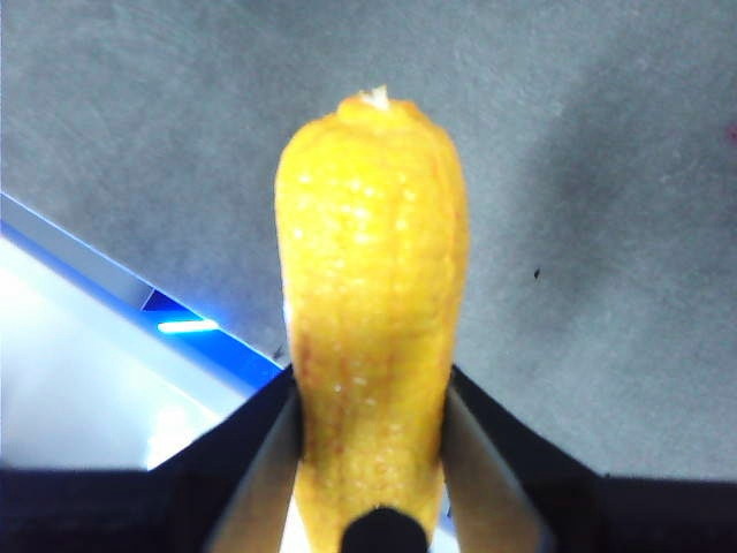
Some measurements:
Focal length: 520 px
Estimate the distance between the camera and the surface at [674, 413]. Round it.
roughly 30 cm
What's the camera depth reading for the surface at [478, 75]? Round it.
roughly 31 cm
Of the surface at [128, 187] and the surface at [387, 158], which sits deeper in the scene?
the surface at [128, 187]
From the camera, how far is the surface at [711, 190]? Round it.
roughly 30 cm
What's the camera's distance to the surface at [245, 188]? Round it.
roughly 32 cm
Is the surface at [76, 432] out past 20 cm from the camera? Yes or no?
yes
